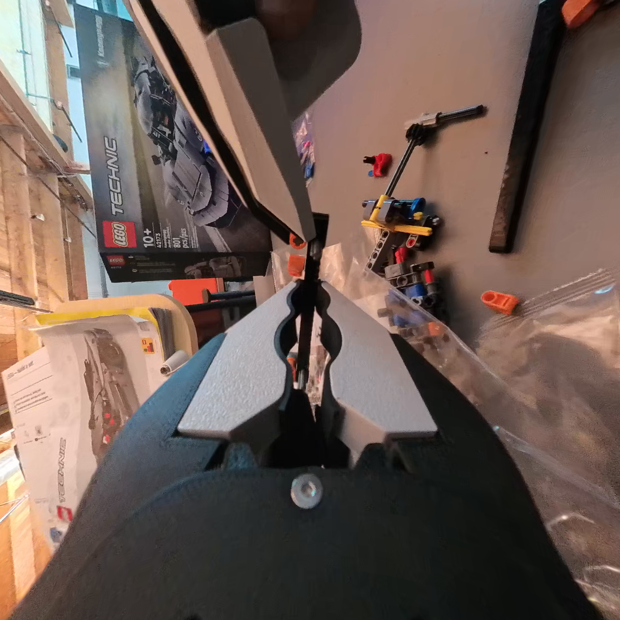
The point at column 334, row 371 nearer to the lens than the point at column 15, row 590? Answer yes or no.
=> Yes.
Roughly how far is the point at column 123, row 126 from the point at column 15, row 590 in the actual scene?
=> Going straight from the point at column 123, row 126 to the point at column 15, row 590 covers 220.6 inches.
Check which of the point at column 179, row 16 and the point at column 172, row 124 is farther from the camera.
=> Of the pair the point at column 179, row 16 and the point at column 172, row 124, the one farther out is the point at column 172, row 124.
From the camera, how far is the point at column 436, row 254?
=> The point at column 436, row 254 appears at a camera distance of 6.8 inches.
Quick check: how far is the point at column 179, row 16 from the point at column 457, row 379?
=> A string stretched from the point at column 179, row 16 to the point at column 457, row 379 would measure 7.8 inches.
